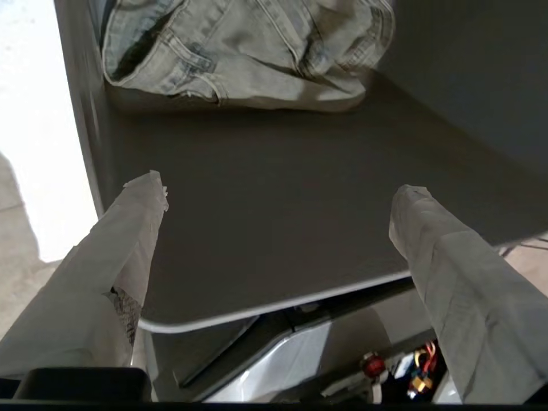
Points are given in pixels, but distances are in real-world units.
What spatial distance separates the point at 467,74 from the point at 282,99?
184mm

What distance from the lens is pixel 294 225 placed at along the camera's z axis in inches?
10.65

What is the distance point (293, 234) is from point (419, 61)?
0.926 ft

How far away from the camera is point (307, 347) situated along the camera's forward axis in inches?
13.56

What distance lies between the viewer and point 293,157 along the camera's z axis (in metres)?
0.351

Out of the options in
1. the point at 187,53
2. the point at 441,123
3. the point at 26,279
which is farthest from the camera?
the point at 26,279

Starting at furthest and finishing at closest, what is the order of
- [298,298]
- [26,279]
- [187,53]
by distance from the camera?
1. [26,279]
2. [187,53]
3. [298,298]

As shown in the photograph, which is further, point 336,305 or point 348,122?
point 348,122

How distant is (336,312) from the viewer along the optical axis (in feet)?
1.116

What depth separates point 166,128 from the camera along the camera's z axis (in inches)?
14.13

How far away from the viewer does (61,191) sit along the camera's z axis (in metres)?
0.433

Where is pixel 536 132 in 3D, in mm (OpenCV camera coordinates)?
(224, -62, 332)

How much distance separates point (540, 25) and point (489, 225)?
0.556 ft

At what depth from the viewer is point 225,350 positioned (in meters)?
0.352

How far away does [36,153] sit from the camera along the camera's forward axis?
1.312ft

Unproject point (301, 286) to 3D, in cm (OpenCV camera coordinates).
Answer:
(1.6, 4.8, 22.4)

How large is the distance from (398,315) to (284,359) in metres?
0.129

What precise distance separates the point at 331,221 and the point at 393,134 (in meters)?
0.179

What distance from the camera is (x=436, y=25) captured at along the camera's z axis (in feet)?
1.306

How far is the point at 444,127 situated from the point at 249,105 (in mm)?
209

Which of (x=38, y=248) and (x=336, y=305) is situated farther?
(x=38, y=248)

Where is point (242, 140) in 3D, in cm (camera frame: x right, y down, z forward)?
(-3.2, -6.3, 36.0)

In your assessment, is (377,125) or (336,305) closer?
(336,305)
